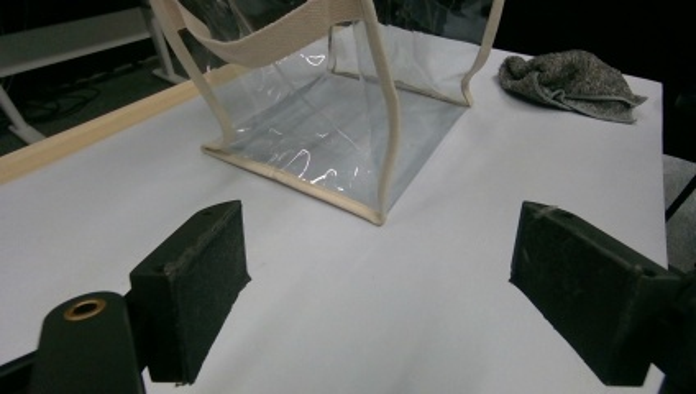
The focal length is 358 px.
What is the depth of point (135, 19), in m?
2.05
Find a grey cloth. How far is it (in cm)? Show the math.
Location: (570, 79)
Opposite edges: (566, 109), (580, 50)
Apparent size = sqrt((580 - 566)^2 + (109 - 50)^2) = 61 px
True size ≈ 7.8 cm
Depth = focal length * true size / apparent size = 358 * 7.8 / 61 = 45.8 cm
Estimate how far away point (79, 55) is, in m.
1.94
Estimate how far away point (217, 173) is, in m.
0.34
